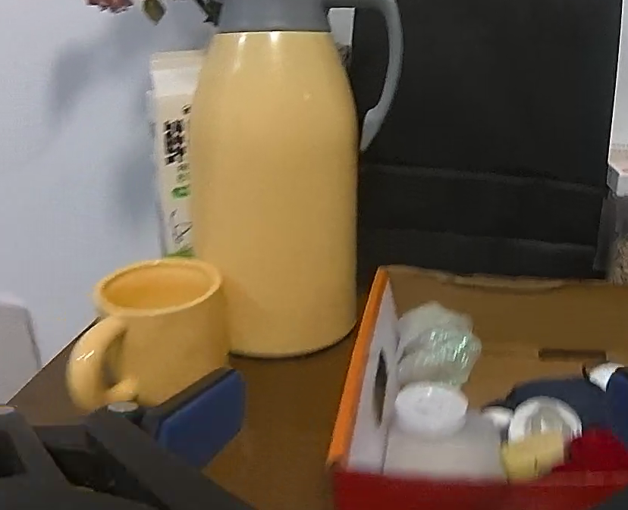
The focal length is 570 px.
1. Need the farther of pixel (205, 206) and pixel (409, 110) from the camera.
pixel (409, 110)
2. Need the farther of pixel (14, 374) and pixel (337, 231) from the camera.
pixel (14, 374)
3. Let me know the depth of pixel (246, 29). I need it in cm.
about 39.2 centimetres
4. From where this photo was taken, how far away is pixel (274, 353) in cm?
about 44.8 centimetres
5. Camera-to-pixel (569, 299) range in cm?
about 41.3 centimetres
